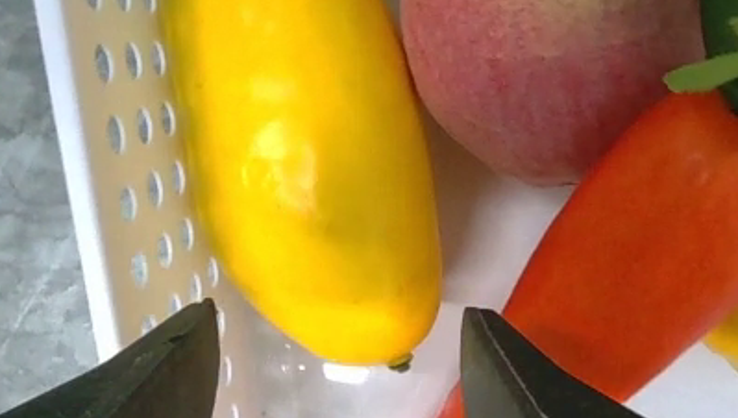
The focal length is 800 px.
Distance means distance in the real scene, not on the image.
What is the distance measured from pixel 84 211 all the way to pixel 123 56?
3.7 centimetres

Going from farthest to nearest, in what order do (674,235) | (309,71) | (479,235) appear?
(479,235)
(309,71)
(674,235)

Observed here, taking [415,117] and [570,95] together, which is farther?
[415,117]

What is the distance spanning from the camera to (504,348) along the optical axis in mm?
116

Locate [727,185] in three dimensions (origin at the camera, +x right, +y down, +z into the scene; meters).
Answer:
(0.066, -0.004, 0.147)

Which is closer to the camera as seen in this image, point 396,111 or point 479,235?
point 396,111

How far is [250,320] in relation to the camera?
0.248 m

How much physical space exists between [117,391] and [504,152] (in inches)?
4.30

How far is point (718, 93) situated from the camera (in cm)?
15.2

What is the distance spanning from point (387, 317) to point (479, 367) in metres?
0.078

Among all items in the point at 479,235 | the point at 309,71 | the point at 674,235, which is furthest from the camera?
the point at 479,235

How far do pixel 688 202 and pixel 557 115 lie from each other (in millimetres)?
33

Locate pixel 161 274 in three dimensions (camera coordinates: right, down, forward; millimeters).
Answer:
(-48, 15, 187)

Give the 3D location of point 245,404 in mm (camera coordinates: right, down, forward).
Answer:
(-39, 61, 249)

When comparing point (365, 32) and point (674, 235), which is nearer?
point (674, 235)

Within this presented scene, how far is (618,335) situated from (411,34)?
0.262ft

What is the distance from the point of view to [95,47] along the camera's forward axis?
0.162 meters

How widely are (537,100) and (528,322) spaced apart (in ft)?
0.159

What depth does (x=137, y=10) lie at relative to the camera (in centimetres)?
18.2

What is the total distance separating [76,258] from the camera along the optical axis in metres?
0.251

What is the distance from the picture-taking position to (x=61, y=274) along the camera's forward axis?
252mm

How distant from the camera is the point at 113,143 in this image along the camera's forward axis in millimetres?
170

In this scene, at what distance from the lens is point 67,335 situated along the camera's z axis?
0.843 feet
